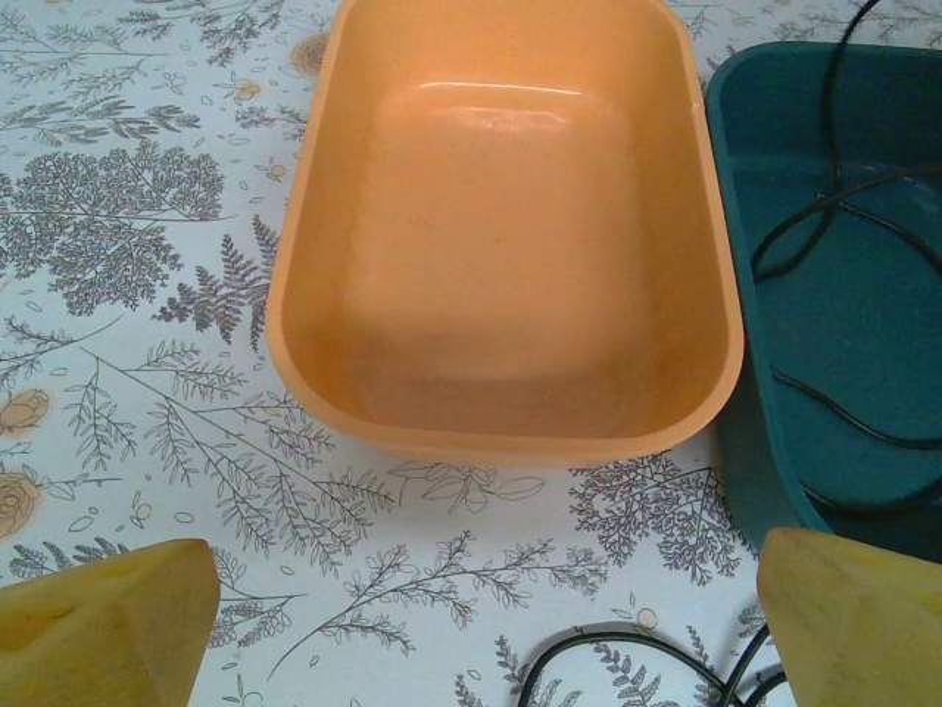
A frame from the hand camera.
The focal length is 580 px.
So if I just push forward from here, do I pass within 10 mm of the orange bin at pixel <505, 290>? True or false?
false
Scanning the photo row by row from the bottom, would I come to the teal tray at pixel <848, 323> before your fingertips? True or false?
false
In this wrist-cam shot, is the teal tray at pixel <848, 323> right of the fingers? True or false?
true
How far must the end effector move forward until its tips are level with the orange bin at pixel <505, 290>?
187 mm
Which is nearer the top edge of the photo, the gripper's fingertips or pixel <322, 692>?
the gripper's fingertips
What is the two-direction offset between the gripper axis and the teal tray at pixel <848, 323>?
right by 175 mm and down by 33 mm
